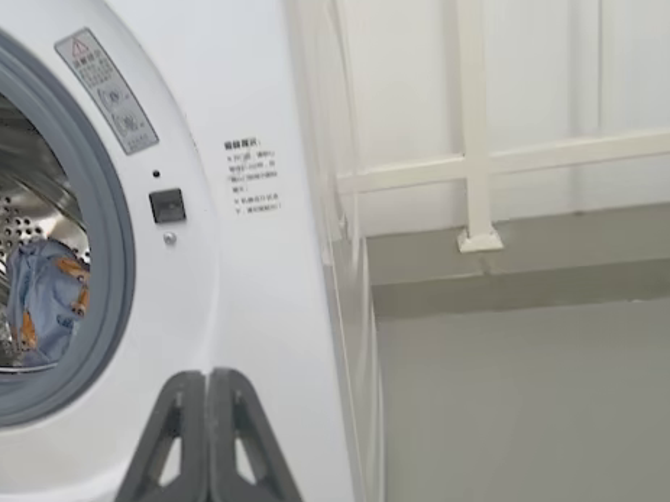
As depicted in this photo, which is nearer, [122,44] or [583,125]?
[122,44]

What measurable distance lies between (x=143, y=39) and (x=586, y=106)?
1002 millimetres

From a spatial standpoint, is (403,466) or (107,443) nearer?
(107,443)

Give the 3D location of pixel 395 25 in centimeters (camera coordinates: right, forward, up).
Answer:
(8.9, 117.2, 35.3)

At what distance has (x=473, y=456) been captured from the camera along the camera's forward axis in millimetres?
888

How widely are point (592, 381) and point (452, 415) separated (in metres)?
0.196

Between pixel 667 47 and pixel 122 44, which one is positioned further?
pixel 667 47

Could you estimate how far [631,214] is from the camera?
136.1cm

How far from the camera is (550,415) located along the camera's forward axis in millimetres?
962

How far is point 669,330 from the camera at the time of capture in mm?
1142

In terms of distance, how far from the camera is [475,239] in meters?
1.264

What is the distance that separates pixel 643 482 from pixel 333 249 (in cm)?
54.5

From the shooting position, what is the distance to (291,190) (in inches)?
16.07

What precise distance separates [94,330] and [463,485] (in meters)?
0.527

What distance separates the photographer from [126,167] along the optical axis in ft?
1.393

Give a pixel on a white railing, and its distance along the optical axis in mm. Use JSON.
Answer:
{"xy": [475, 5], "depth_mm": 1126}

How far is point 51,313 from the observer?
1.926 ft

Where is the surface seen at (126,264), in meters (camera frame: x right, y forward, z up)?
(-0.137, 0.453, -0.009)
